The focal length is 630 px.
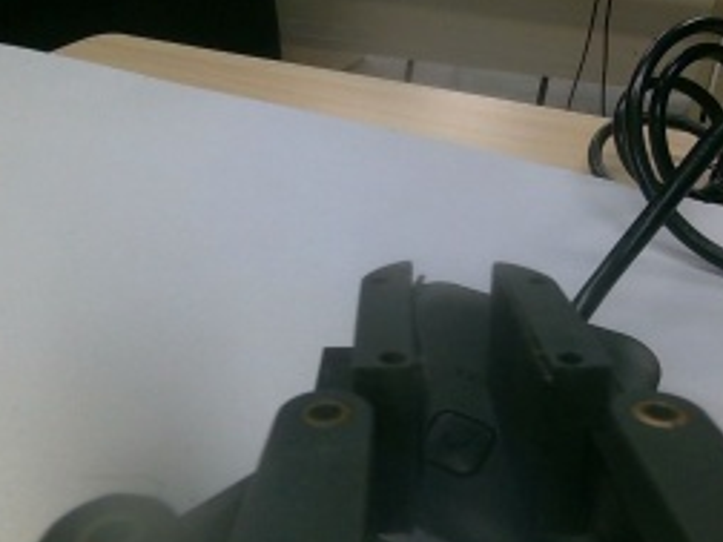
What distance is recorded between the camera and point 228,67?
493 mm

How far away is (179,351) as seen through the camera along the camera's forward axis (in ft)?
0.73

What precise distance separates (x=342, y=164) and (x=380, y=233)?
64mm

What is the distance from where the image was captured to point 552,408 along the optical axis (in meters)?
0.07

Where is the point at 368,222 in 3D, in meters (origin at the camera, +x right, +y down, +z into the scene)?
(0.004, -0.021, 0.272)

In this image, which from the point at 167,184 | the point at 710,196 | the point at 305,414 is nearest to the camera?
the point at 305,414

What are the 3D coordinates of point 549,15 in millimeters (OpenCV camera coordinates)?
(401, -543, 1306)

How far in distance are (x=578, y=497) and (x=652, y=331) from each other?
0.15 meters

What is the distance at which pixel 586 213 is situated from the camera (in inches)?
10.27

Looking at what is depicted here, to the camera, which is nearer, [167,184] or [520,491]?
[520,491]

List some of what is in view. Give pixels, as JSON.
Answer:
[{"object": "coiled cable", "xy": [710, 113]}]

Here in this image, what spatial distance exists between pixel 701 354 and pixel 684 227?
0.05m

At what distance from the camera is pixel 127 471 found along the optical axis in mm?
186

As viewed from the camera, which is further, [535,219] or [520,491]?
[535,219]

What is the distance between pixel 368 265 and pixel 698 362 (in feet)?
0.40

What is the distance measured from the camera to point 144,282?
25.6 cm

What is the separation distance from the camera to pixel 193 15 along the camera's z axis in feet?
3.66

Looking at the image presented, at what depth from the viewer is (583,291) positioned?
0.613ft
